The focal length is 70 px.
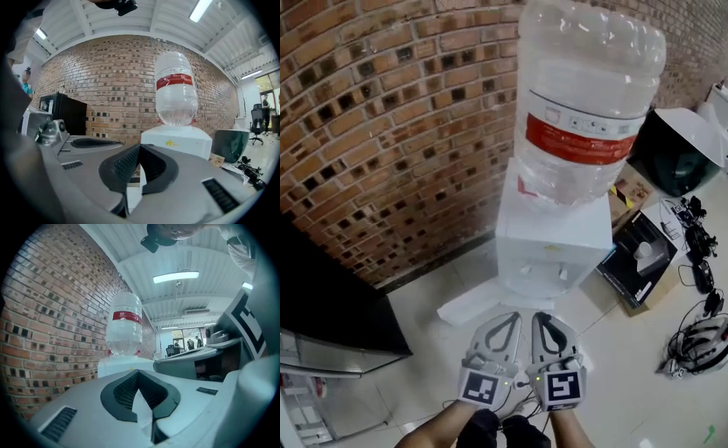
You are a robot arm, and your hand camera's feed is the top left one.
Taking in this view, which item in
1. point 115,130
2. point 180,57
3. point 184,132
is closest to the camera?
point 184,132

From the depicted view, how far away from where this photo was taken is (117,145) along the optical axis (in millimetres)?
102

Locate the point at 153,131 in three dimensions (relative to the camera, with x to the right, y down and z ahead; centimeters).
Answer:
(6.4, 9.9, 30.7)

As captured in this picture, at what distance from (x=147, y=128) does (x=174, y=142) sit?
0.505m

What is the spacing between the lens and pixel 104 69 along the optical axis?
715 mm

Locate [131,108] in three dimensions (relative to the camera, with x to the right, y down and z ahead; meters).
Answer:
(-0.098, -0.024, 0.712)

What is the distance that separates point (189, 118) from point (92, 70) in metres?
1.141

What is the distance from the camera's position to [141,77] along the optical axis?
0.755 meters

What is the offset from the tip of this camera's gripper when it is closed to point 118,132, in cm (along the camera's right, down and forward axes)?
(-23.3, 18.4, 56.9)

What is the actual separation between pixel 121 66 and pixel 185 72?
0.776 metres

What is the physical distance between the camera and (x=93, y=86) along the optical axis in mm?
684

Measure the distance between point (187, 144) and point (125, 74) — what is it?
853 millimetres

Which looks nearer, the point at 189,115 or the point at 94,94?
the point at 189,115

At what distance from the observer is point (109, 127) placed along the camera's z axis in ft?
2.197

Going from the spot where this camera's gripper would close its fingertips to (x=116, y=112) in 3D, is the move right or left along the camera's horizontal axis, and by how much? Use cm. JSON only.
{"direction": "left", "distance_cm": 24.7}

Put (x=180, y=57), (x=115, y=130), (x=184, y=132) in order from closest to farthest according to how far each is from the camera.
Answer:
(x=184, y=132), (x=180, y=57), (x=115, y=130)

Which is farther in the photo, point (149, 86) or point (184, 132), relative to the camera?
point (149, 86)

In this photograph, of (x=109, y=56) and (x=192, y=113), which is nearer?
(x=192, y=113)

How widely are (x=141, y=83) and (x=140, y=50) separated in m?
0.595

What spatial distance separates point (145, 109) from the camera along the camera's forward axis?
2.389 ft

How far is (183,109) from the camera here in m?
0.254

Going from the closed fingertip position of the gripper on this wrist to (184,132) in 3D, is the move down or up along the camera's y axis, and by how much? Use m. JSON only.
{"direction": "down", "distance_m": 0.037}

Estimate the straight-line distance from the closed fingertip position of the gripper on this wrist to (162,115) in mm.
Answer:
253

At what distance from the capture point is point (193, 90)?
25.9 cm

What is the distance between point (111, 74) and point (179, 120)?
848 mm

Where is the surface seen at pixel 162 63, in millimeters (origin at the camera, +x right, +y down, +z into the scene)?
(123, -269, 319)

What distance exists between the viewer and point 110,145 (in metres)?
0.096
